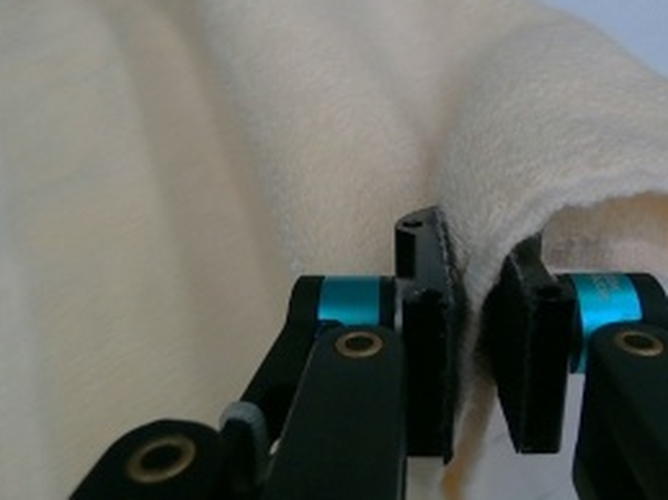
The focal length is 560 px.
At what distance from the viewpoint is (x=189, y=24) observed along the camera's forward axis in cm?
27.8

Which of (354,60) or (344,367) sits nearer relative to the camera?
(344,367)

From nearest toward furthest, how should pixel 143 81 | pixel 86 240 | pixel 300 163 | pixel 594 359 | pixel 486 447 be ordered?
pixel 594 359
pixel 486 447
pixel 300 163
pixel 86 240
pixel 143 81

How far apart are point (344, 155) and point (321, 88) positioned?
32mm

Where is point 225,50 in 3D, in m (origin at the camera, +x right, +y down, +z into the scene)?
(-0.041, -0.078, 0.222)

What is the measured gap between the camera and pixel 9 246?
234 millimetres

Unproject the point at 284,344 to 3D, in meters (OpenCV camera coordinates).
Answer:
(-0.007, 0.013, 0.081)

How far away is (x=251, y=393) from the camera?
0.073 metres

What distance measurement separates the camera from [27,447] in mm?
190

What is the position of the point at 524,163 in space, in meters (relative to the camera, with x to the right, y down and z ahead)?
(0.038, -0.017, 0.106)

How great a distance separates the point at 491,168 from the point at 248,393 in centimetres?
6.8

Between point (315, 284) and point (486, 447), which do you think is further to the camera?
point (486, 447)

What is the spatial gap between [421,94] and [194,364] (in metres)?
0.120

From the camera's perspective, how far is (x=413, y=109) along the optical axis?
18.9cm

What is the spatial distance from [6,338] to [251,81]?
12.5 centimetres

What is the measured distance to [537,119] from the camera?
123 millimetres

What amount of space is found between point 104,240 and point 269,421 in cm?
17.4

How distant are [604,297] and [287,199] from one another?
4.72 inches

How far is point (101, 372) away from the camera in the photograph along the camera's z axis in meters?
0.197

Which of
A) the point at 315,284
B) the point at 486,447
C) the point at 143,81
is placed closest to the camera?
the point at 315,284

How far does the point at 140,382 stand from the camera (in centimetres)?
19.2

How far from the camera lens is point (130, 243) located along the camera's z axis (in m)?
0.223

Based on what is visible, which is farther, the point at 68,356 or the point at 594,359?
the point at 68,356
